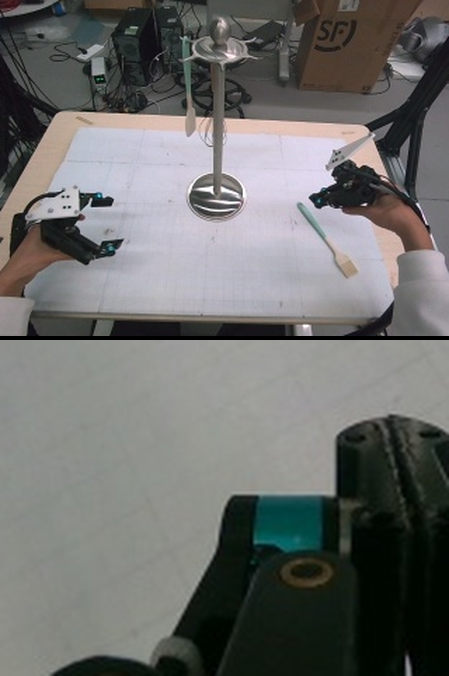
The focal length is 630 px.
What's the camera's distance to the spot at pixel (x=217, y=393)? Answer in a sentence.
The spot at pixel (x=217, y=393) appears at a camera distance of 24.2 cm.
Can you measure the spot at pixel (x=12, y=637) to the spot at pixel (x=16, y=519)? Answer in a sentence.
The distance from the spot at pixel (x=12, y=637) to the spot at pixel (x=16, y=519) is 4.3 cm.
Measure the spot at pixel (x=251, y=361) to the spot at pixel (x=225, y=430), straight line. Answer in a sentence.
The segment joining the spot at pixel (x=251, y=361) and the spot at pixel (x=225, y=430) has a length of 2.9 cm.
depth check: the spot at pixel (x=12, y=637) beyond the spot at pixel (x=412, y=591)?
yes
At what distance from the camera does the spot at pixel (x=113, y=427) appear? Answer in a sentence.
Seen from the camera, the spot at pixel (x=113, y=427) lies at a depth of 24.9 cm.
Length of the straight line joining the spot at pixel (x=412, y=591) and the spot at pixel (x=217, y=393)? Answer in a sentence.
The real-world distance between the spot at pixel (x=412, y=591) and the spot at pixel (x=217, y=393) is approximately 17.6 cm.
